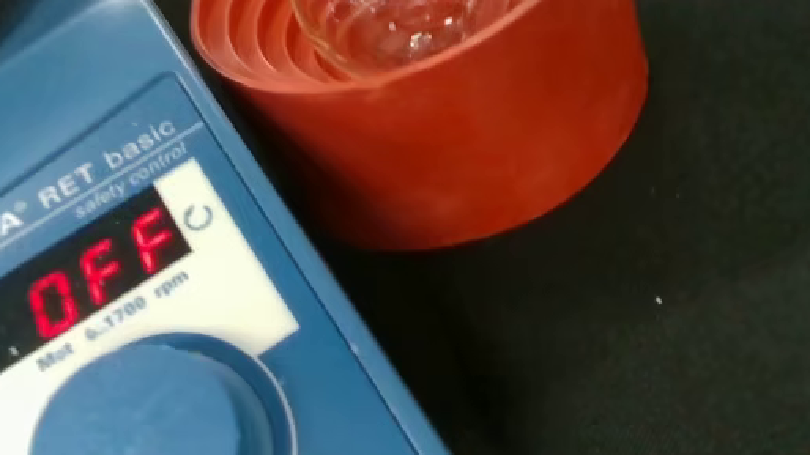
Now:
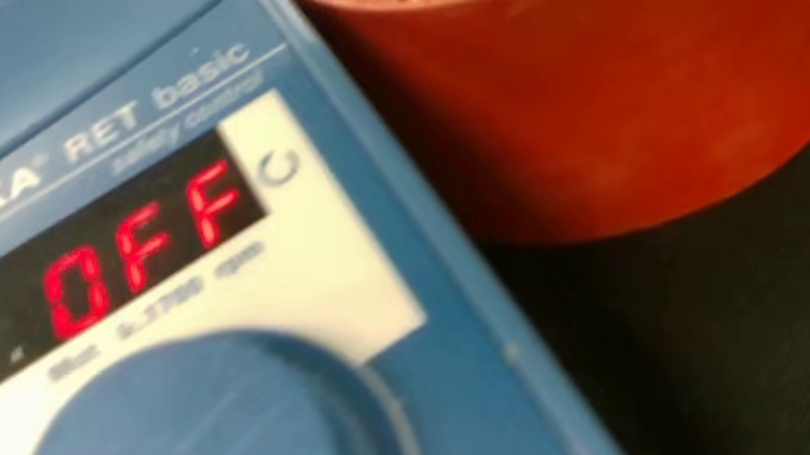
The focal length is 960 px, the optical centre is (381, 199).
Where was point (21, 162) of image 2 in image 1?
[6, 208]
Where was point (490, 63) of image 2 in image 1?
[355, 130]
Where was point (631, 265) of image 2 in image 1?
[463, 270]
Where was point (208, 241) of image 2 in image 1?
[149, 269]
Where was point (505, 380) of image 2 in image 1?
[349, 366]
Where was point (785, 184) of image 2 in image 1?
[573, 211]
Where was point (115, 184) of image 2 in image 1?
[79, 226]
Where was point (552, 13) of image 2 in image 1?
[396, 99]
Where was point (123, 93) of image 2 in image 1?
[81, 156]
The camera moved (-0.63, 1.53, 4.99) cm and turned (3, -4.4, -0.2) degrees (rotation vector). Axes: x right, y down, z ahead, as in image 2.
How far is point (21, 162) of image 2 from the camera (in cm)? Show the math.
Same point in image 1: (6, 208)
Lens distortion: small
Corrected for the turn = (6, 208) rotated by (-3, 4.4, 0.2) degrees = (88, 256)
Disparity in y = 256 - 162 = 94 px
Pixels from centre = 256 - 199 = 57 px
Depth = (focal length * move down - pixels from centre * move ahead) / disparity = (960 * 1.53 - 57 * 4.99) / 94 = (1468.8 - 284.43) / 94 = 1184.37 / 94 = 12.6 cm
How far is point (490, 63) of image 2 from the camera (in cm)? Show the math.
Same point in image 1: (355, 130)
Lens distortion: small
Corrected for the turn = (355, 130) rotated by (-3, 4.4, 0.2) degrees = (429, 180)
Disparity in y = 180 - 63 = 117 px
Pixels from centre = 180 - 199 = -19 px
Depth = (focal length * move down - pixels from centre * move ahead) / disparity = (960 * 1.53 - (-19) * 4.99) / 117 = (1468.8 - (-94.81)) / 117 = 1563.61 / 117 = 13.4 cm
